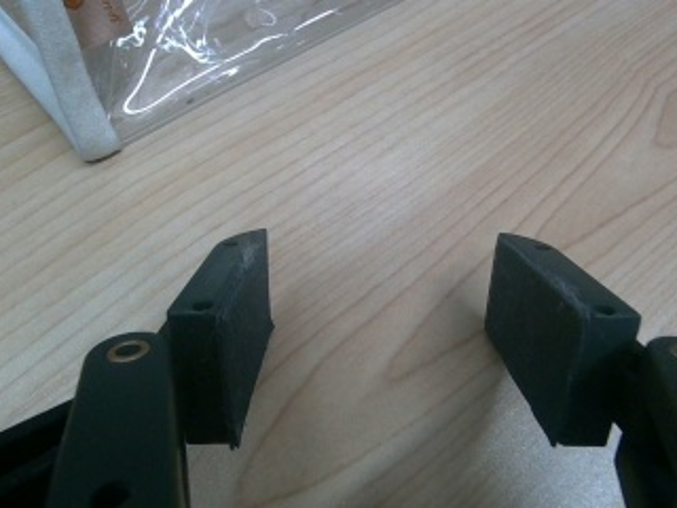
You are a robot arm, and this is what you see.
### Can you tell how far pixel (13, 134) is from the camera in cm? No need to be exact.
14 centimeters

### Estimate the camera's range to pixel (356, 191). Give it in cm. No need to be exact.
13 centimeters

### From this vantage point, how far off is pixel (341, 187) in cm? No need to be exact.
13 centimeters

### Is the separation between pixel (166, 240) and the camera under 6 centimeters? Write 1 for yes and 0 for no.
0

### distance from camera to pixel (72, 299) in cm? No need to be exact.
11 centimeters

### If you measured straight from pixel (166, 240) to pixel (341, 187) with a ruler, what would you get in cm? No need to be exact.
5 centimeters

### What depth does the camera see pixel (582, 174) at in cm? No need to be exact.
13 centimeters

### the camera and pixel (24, 363) more than 24 centimeters apart? Write 1 for yes and 0 for no.
0

